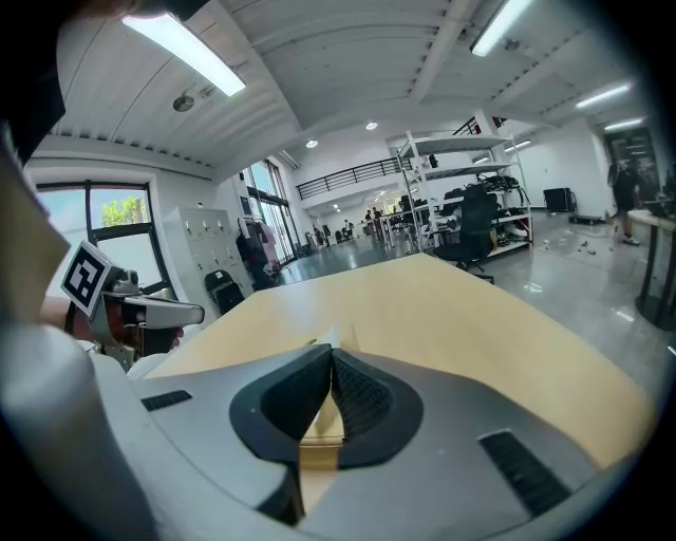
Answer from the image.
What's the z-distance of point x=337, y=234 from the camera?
4650 mm
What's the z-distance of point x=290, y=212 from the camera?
4583 mm
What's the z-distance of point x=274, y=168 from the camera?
4370 mm
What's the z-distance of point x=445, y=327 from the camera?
263 mm
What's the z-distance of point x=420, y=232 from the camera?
2292 mm
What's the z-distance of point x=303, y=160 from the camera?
4399 mm
